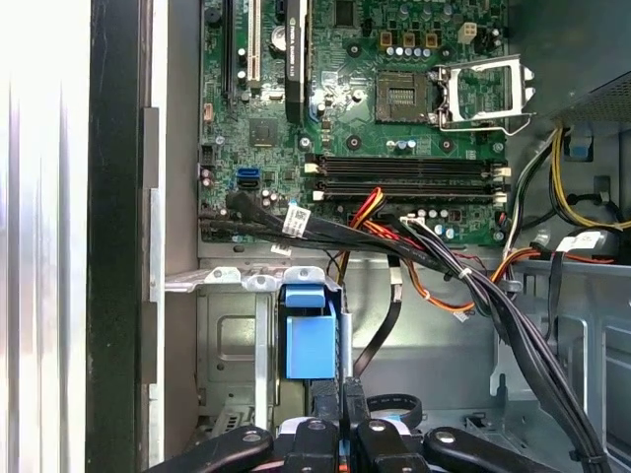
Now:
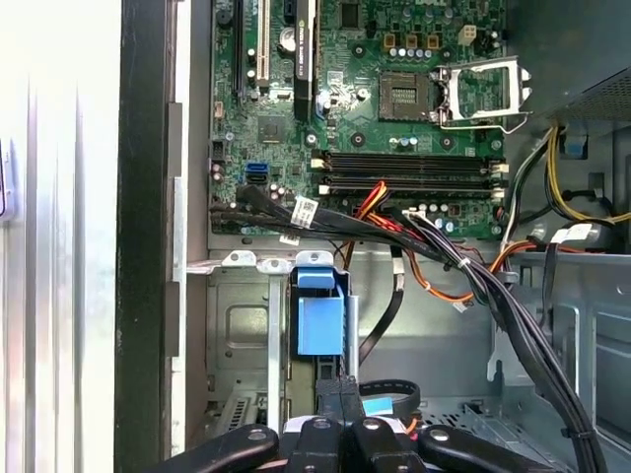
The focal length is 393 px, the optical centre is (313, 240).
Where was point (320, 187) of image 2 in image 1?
[315, 193]
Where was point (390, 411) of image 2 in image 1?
hidden
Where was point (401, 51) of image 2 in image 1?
[399, 50]
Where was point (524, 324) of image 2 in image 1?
[527, 336]
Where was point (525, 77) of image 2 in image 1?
[527, 76]
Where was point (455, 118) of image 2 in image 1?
[454, 120]
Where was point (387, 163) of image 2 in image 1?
[385, 167]
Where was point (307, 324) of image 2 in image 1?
[295, 346]
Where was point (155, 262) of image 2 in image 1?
[129, 281]
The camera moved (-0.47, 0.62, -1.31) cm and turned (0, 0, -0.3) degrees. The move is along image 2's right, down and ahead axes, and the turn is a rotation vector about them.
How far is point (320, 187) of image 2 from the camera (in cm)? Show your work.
Match in image 1: (315, 193)
Lens distortion: small
Corrected for the turn = (315, 193) rotated by (0, 0, 0.3) degrees = (315, 193)
Shift in y = 193 - 187 = 6 px, too small to triangulate
Depth ≈ 30.2 cm
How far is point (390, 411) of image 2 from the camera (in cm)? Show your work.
Match in image 1: hidden, so can't triangulate
Depth ≈ 19.6 cm
